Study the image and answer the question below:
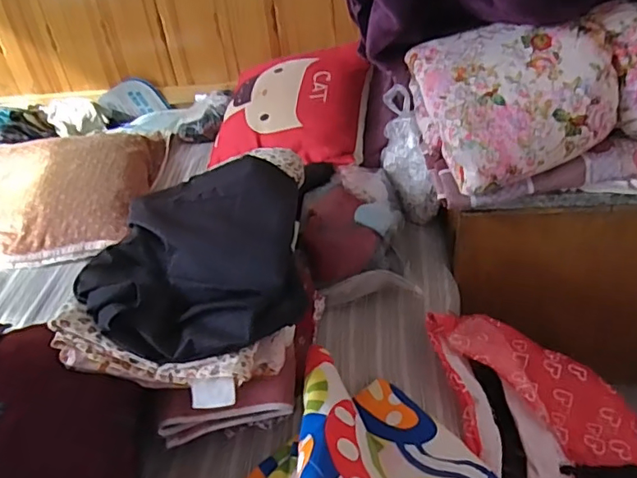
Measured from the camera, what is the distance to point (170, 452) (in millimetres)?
700

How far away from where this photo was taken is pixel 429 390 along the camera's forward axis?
29.19 inches

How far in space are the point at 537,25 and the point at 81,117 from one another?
1.06 m

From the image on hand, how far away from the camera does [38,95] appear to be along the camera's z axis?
4.485ft

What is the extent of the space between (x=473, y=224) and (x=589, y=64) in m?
0.27

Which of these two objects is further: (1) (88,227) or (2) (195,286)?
(1) (88,227)

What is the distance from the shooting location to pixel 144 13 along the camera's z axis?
1.25 m

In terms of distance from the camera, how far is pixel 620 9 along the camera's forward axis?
0.73 m

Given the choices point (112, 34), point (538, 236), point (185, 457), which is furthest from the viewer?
point (112, 34)

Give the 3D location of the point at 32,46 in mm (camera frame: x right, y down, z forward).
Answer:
(-675, -455, 1310)

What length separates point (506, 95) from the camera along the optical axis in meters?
0.69

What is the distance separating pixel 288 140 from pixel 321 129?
6.6 centimetres

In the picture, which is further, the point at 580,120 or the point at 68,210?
the point at 68,210

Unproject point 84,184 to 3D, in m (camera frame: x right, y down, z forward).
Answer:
(-0.451, -0.105, 1.065)

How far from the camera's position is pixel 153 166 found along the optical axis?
1186 mm

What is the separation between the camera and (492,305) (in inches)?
38.01

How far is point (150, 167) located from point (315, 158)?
1.254 feet

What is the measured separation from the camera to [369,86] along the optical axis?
110.3 cm

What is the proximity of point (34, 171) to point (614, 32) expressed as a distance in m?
1.04

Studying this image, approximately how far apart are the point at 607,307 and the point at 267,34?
911 mm

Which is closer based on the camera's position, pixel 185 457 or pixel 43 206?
pixel 185 457

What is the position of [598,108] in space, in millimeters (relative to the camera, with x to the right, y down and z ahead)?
(348, -162, 669)

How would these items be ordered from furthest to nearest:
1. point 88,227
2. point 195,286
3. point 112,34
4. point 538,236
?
point 112,34 > point 88,227 > point 538,236 > point 195,286
